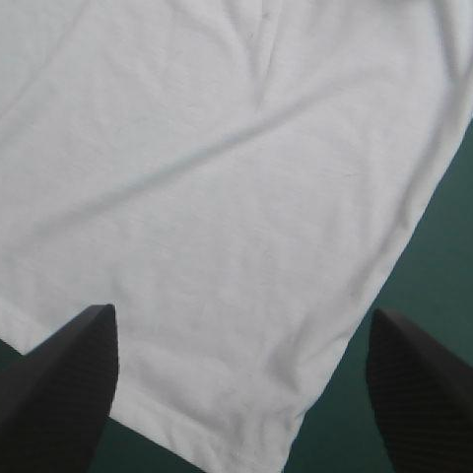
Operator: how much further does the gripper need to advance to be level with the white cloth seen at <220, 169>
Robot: 195 mm
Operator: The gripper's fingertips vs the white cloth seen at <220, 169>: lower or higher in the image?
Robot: lower
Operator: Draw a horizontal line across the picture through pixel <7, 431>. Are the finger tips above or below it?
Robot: above
